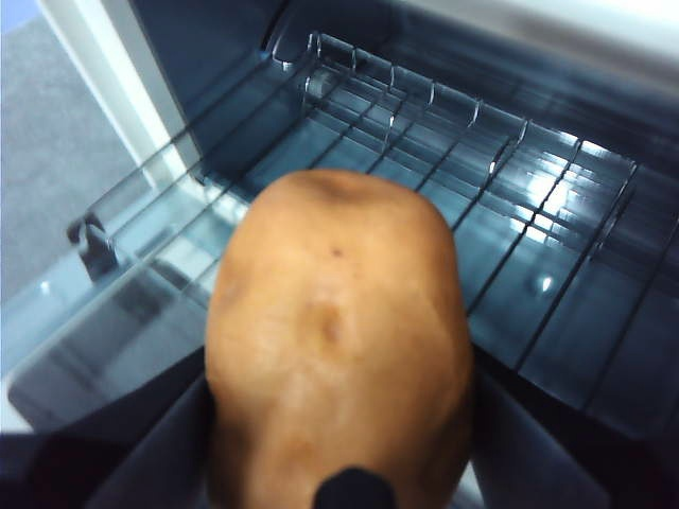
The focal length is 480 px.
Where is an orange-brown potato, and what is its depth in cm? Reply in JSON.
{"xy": [337, 350], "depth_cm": 8.1}
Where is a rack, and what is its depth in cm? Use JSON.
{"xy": [538, 204], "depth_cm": 27.0}
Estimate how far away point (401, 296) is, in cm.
8.7
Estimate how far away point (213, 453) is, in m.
0.093
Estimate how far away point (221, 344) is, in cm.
9.1
